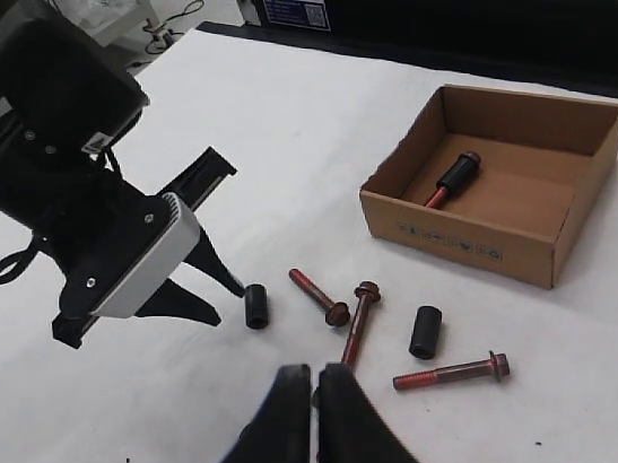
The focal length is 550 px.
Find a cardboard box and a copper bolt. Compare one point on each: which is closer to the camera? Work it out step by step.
Cardboard box: pixel (547, 149), depth ≈ 48.1 cm
Copper bolt: pixel (494, 367), depth ≈ 35.1 cm
Depths: 35.1 < 48.1
Closer: copper bolt
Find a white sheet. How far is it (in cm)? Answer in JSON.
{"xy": [48, 418], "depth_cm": 43.9}
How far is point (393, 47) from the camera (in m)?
0.677
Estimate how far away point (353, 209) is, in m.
0.500
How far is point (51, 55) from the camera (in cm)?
24.8
